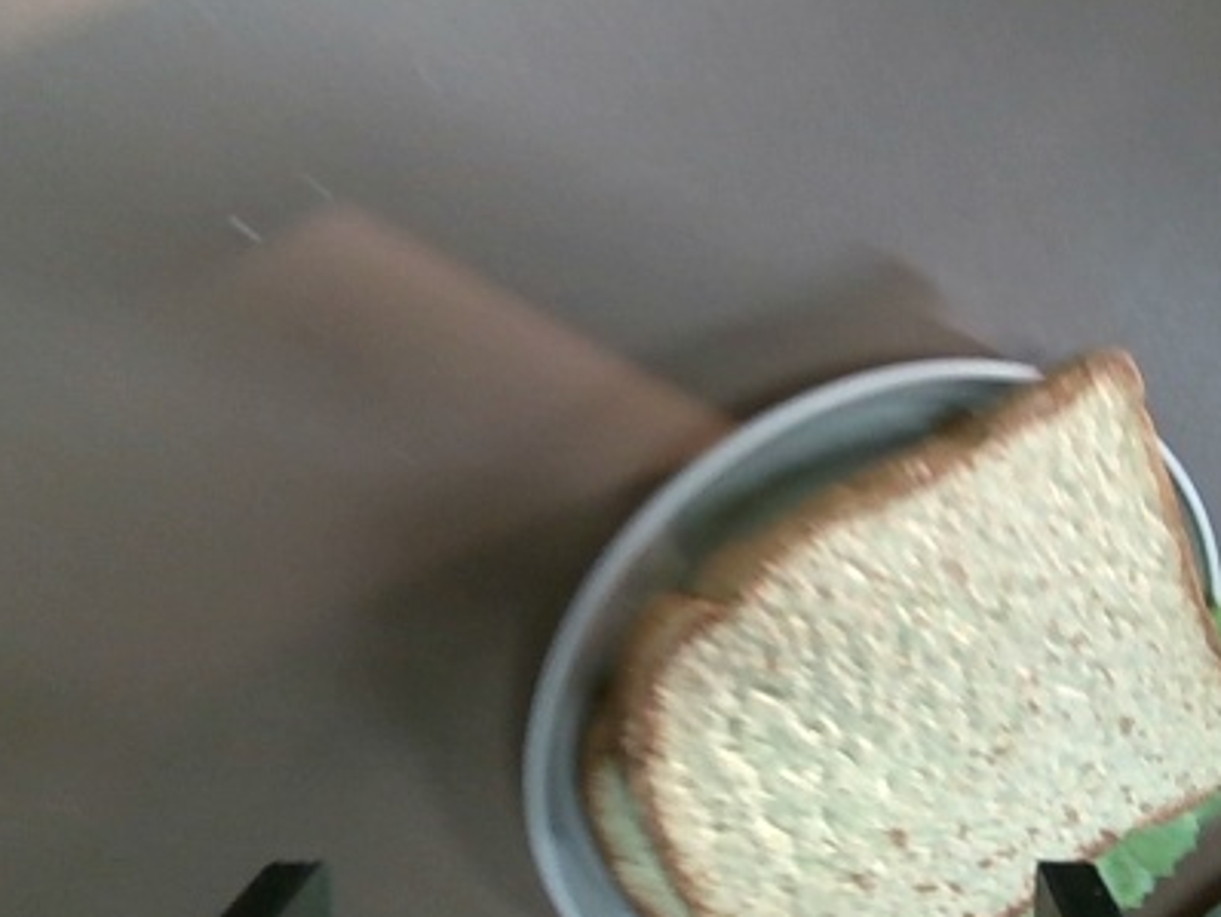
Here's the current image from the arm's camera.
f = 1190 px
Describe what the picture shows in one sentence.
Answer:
A sandwich made with sliced bread and some lettuce sits in a round, grey-rimmed dish on a plain grey-brown surface, with dark gripper tips at the bottom edge.
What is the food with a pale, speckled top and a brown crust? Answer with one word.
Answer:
Sandwich
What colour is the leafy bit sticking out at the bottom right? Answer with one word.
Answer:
Green
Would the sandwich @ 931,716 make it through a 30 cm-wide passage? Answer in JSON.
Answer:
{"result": true}
